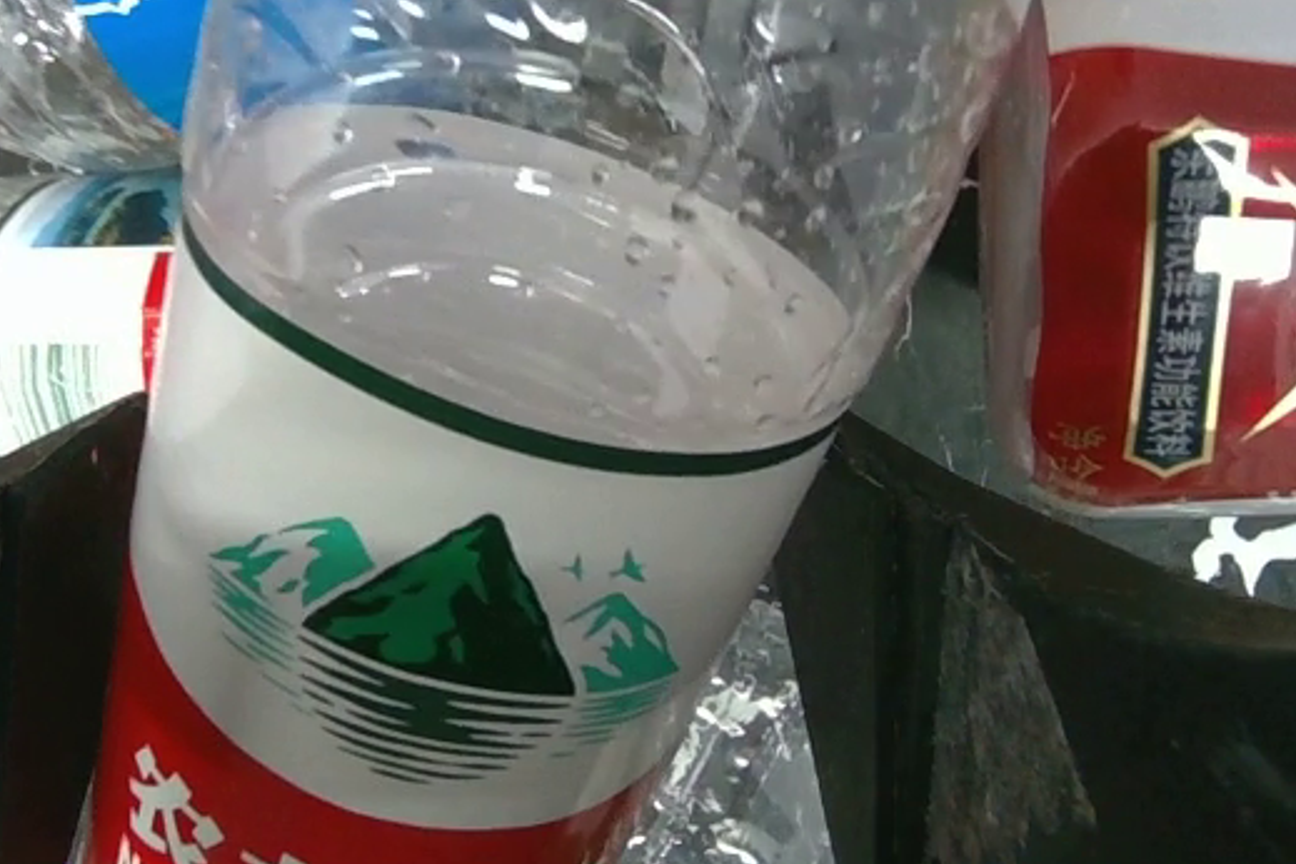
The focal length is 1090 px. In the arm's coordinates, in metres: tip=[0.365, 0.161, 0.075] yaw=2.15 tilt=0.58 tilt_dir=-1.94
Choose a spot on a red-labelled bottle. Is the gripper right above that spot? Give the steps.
Red-labelled bottle: pixel (1282, 156)
Spot straight below the gripper: (463, 418)
Gap right in the image: about 0.087 m
Gap up in the image: about 0.047 m
Image right, in the arm's axes = (cos(yaw), sin(yaw)) = (cos(2.15), sin(2.15)) = (-0.547, 0.837)
Image up, in the arm's axes = (-sin(yaw), cos(yaw)) = (-0.837, -0.547)
Move = gap right * image right + gap up * image up = 0.087 * (-0.547, 0.837) + 0.047 * (-0.837, -0.547) = (-0.087, 0.047) m
Goal = tip + move = (0.365, 0.161) + (-0.087, 0.047) = (0.278, 0.208) m
Length of the move = sqrt((-0.087)^2 + 0.047^2) = 0.099 m
Lined up (within 0.02 m)? 0.099 >= 0.02, so no
